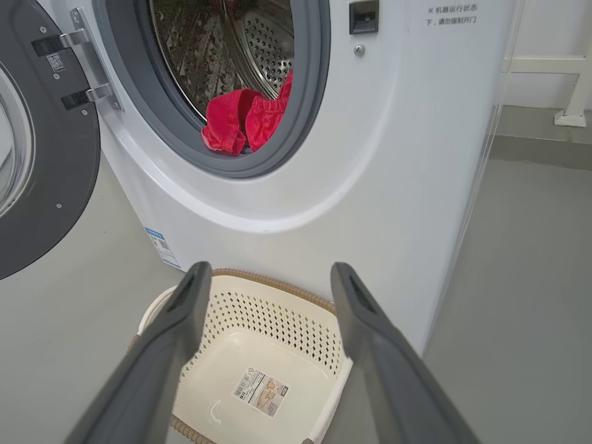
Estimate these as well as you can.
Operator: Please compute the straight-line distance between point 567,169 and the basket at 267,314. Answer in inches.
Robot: about 32.8 inches
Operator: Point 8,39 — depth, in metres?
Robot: about 0.315 metres
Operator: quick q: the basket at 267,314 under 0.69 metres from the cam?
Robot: yep
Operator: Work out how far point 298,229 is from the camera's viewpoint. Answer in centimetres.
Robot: about 37.4 centimetres
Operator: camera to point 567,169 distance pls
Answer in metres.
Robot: about 0.809 metres
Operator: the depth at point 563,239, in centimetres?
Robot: about 63.4 centimetres
